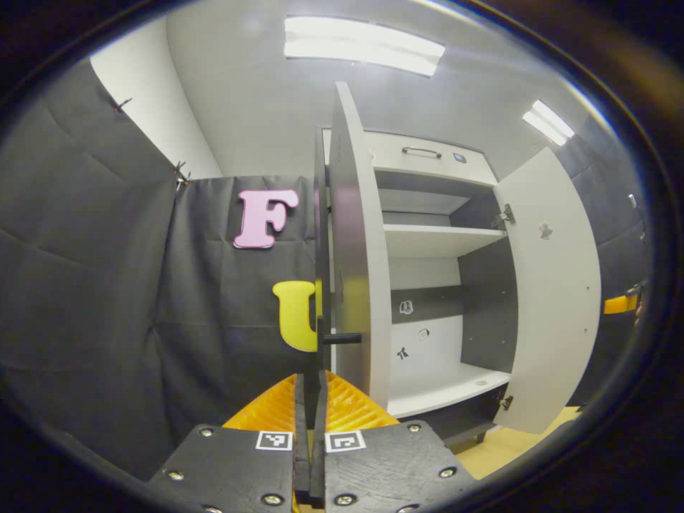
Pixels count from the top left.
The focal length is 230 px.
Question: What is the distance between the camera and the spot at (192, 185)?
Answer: 635 mm

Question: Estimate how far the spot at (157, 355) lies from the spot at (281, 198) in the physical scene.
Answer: 707 mm

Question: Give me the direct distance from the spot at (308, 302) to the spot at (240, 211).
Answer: 380 mm

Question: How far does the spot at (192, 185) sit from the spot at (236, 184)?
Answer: 166 mm

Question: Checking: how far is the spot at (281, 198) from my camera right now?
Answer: 686 mm

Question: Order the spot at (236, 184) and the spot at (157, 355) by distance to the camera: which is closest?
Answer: the spot at (157, 355)

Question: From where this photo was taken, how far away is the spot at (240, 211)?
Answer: 650 mm

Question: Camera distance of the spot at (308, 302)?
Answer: 609 mm

